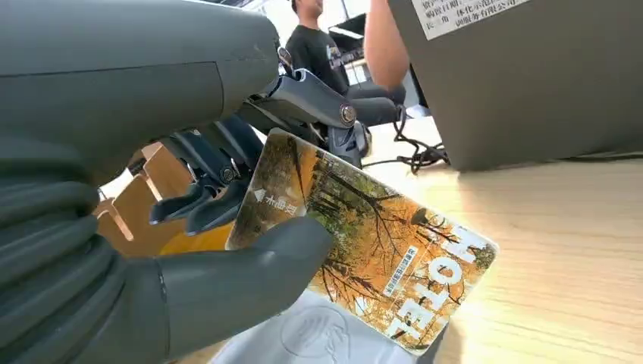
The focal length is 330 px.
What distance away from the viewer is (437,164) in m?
0.321

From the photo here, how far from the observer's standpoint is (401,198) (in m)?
0.140

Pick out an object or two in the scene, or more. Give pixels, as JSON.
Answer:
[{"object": "card", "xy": [379, 250]}, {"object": "flat sensor", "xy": [326, 340]}]
